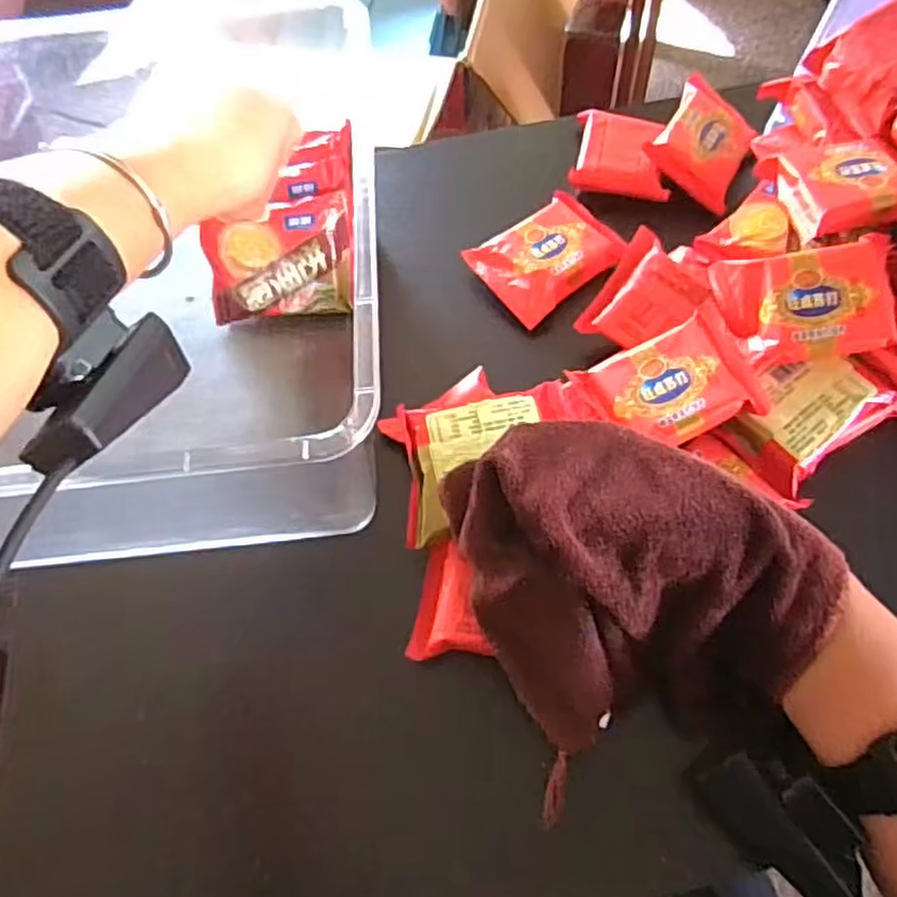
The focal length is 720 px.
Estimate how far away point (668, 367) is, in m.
0.38
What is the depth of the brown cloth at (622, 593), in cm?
31.3
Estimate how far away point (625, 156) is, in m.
0.52
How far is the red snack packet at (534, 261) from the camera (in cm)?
48.4
